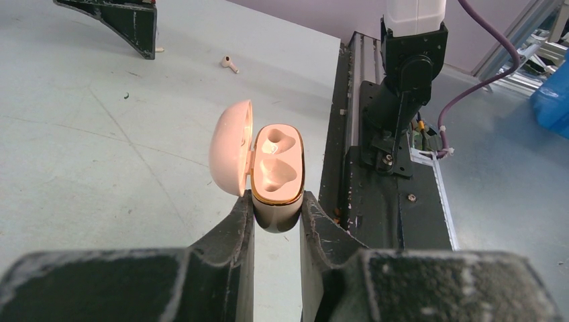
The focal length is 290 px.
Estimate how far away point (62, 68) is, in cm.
34.9
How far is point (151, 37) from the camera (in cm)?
37.3
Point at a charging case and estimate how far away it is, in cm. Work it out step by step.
Pixel: (271, 162)
Opposite edges: (218, 121), (302, 199)
Size in pixels = sqrt((302 - 218)^2 + (199 - 121)^2) = 115 px
True size ≈ 4.7 cm
Distance = focal length * true size / size in pixels = 290 * 4.7 / 115 = 11.9 cm
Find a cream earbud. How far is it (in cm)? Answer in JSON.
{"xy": [226, 62], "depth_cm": 42.3}
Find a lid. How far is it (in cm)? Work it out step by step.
Pixel: (230, 145)
Opposite edges: (210, 144), (250, 148)
Size in pixels = sqrt((250 - 210)^2 + (148 - 144)^2) = 40 px
True size ≈ 1.6 cm
Distance = focal length * true size / size in pixels = 290 * 1.6 / 40 = 11.6 cm
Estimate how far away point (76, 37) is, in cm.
39.6
